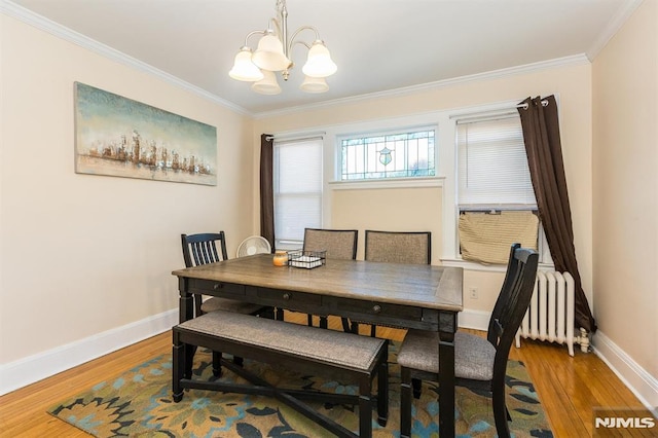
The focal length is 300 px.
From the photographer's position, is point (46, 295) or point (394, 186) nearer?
point (46, 295)

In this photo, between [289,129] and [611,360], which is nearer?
[611,360]

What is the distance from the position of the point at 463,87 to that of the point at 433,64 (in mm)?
496

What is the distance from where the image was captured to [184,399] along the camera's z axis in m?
1.82

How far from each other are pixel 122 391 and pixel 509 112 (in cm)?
375

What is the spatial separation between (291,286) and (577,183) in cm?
262

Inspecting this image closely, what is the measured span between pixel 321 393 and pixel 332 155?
2614mm

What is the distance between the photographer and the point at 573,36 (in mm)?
2270

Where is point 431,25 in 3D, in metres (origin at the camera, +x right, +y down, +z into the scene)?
(0.73, -1.38, 2.12)

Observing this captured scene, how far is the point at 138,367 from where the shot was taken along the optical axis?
2207mm

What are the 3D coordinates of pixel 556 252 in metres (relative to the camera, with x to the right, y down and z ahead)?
(1.94, 0.28, 2.54)

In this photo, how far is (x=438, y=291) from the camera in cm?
156

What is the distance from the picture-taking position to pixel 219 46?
241cm

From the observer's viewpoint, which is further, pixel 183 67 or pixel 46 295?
pixel 183 67

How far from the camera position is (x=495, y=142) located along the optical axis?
113 inches

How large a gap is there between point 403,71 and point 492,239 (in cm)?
180

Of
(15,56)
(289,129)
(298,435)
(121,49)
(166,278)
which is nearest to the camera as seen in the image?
(298,435)

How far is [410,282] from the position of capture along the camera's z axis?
1.76 meters

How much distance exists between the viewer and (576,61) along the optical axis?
2562 millimetres

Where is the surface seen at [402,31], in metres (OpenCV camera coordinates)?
(0.54, -1.38, 2.19)

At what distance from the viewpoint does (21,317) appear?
6.57ft

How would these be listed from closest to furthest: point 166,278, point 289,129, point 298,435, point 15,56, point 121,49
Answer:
point 298,435
point 15,56
point 121,49
point 166,278
point 289,129

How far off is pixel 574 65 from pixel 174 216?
3948 mm
